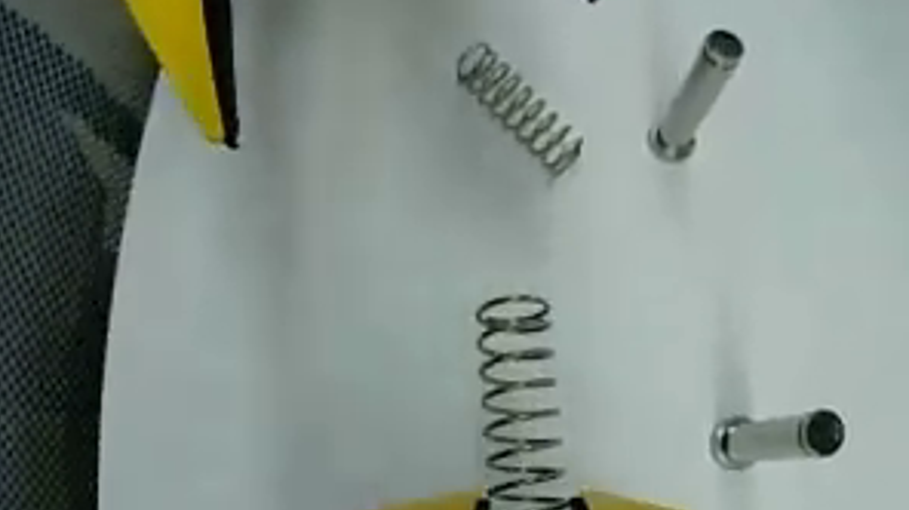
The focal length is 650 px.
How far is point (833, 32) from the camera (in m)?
0.250
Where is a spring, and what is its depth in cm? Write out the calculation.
Position in the image: (486, 75)
Opposite edges: (462, 52), (573, 163)
Size in pixels = √((573 − 462)² + (163 − 52)²) = 157 px
Real size ≈ 5.7 cm
Distance = focal length × real size / size in pixels = 650 × 5.7 / 157 = 23.6 cm
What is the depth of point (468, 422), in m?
0.188
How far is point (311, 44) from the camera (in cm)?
23.5
